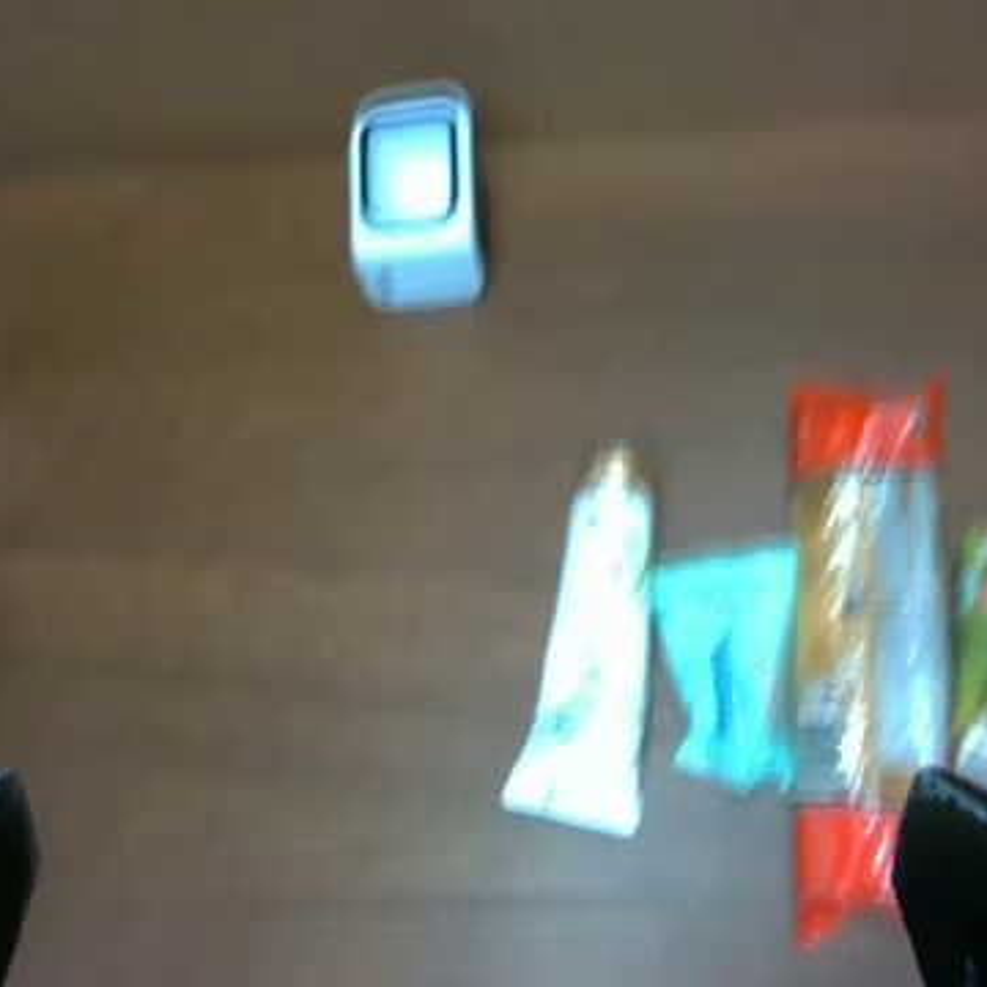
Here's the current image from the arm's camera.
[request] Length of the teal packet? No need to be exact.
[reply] 0.13 m
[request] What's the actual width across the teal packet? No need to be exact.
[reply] 0.06 m
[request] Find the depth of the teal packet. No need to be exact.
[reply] 0.51 m
